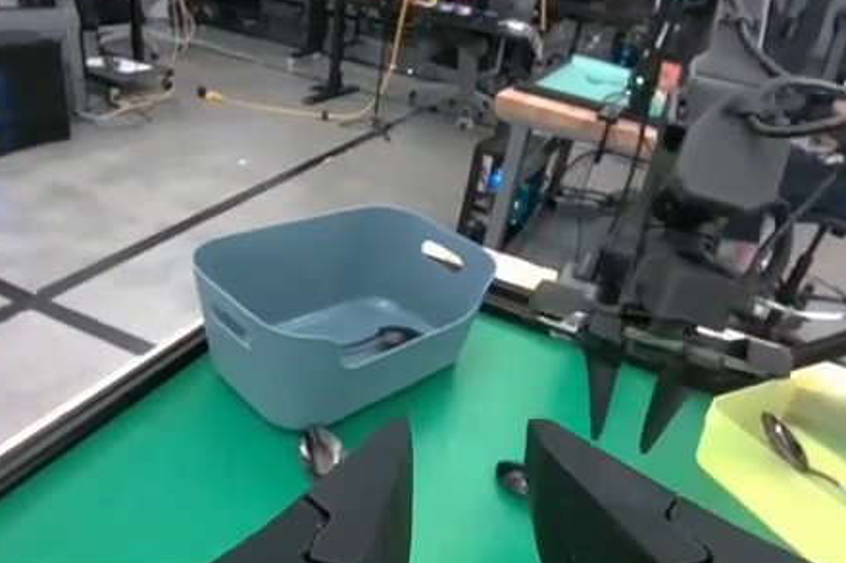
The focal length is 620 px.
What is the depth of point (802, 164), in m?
1.894
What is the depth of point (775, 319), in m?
2.320
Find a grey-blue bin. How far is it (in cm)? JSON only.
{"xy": [314, 281], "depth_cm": 67.4}
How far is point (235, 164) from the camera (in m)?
3.224
